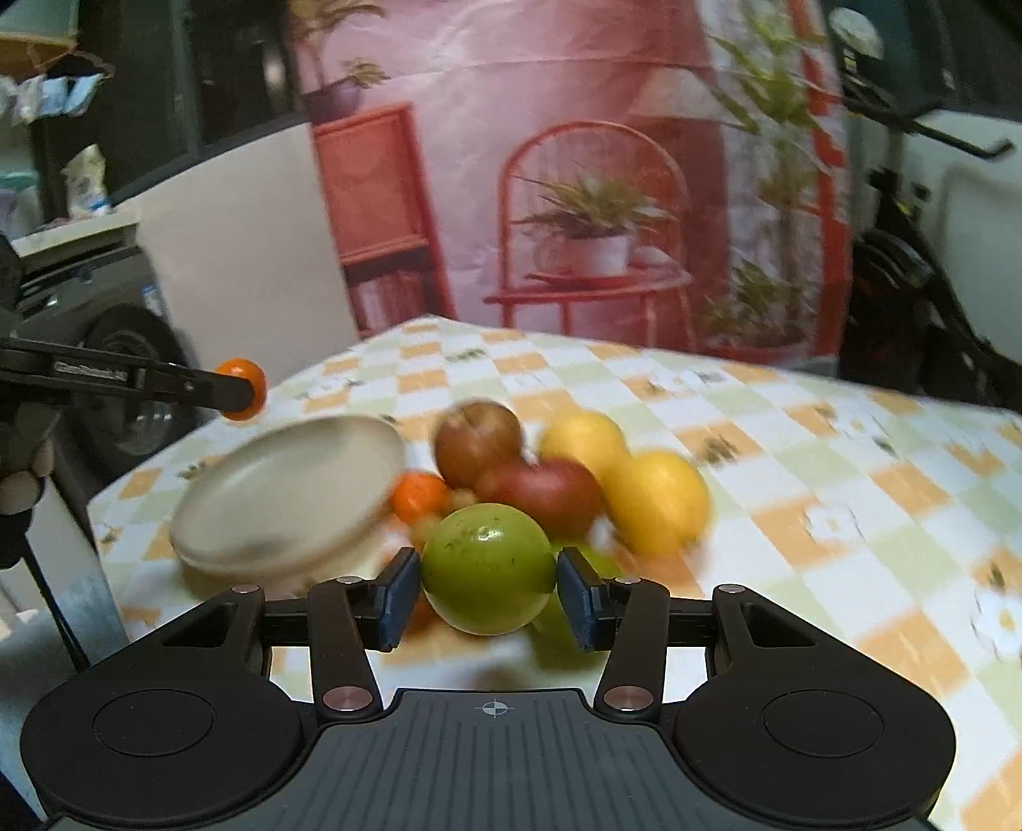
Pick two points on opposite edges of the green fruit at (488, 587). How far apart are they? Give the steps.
Actual span: about 4.2 cm
Opposite edges: (488, 503), (488, 635)
Apparent span = 635 - 503 = 132 px
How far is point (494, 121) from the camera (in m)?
0.764
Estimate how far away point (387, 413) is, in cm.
46.1
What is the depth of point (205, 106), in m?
0.983
